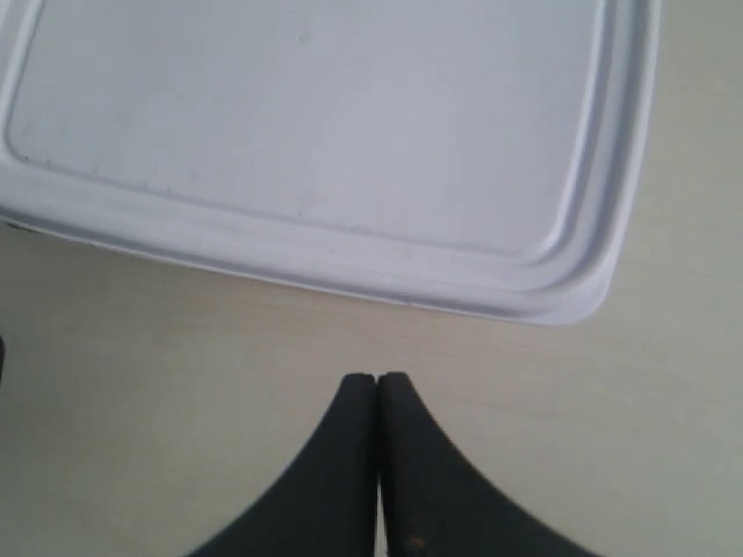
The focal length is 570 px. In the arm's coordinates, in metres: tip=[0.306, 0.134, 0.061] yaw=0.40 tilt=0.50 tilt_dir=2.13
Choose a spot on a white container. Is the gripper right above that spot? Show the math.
White container: at (432, 153)
Going straight down, the gripper lands at: (389, 380)
Error right in the image ≈ 0.013 m
Error up in the image ≈ 0.066 m
Image right, in the arm's axes = (cos(yaw), sin(yaw)) = (cos(0.40), sin(0.40)) = (0.921, 0.389)
Image up, in the arm's axes = (-sin(yaw), cos(yaw)) = (-0.389, 0.921)
Move = error right × image right + error up × image up = 0.013 × (0.921, 0.389) + 0.066 × (-0.389, 0.921) = (-0.014, 0.066) m
Target = tip + move = (0.306, 0.134) + (-0.014, 0.066) = (0.292, 0.200) m
Distance to move = √((-0.014)² + 0.066²) = 0.067 m
Lined up (within 0.02 m)? 0.067 ≥ 0.02, so no
